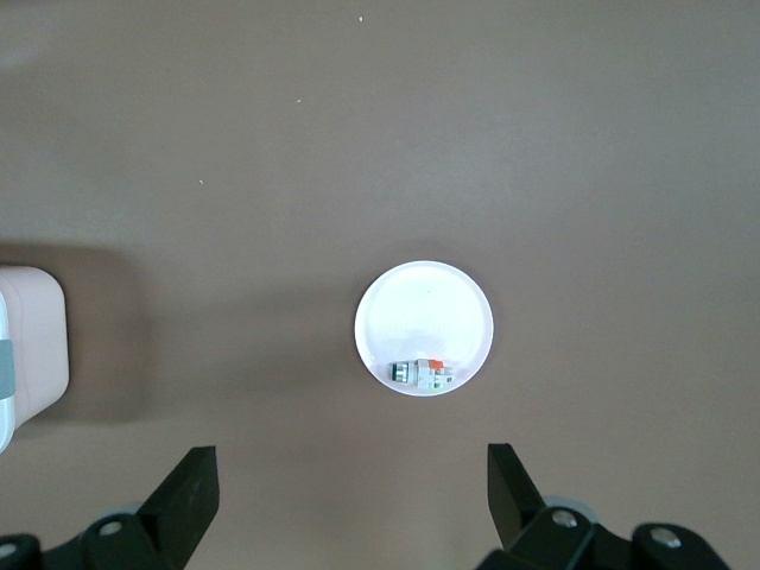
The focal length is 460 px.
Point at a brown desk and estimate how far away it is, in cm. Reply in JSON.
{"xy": [358, 143], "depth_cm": 60.3}
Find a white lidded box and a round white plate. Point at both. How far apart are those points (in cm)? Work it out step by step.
White lidded box: at (26, 349), depth ≈ 54.0 cm
Round white plate: at (424, 311), depth ≈ 62.4 cm
Offset across the image ≈ 48.1 cm
Depth offset = 62.4 - 54.0 = 8.4 cm
Distance = √(offset across the image² + depth offset²) = √(48.1² + 8.4²) = 48.8 cm
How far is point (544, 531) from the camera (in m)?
0.10
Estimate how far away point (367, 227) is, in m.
0.62
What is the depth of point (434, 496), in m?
0.66
